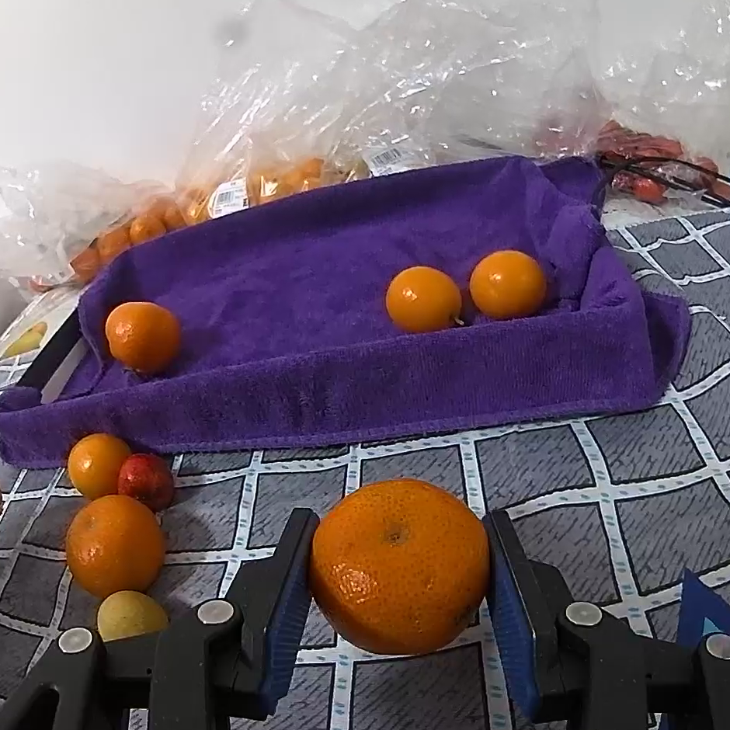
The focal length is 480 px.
Answer right or left: where is the small yellow fruit at (130, 615) relative to the big orange at (398, 564) in the photo? left
Would a finger opening of 5.9 cm be too small for the big orange at (398, 564)? Answer yes or no. No.
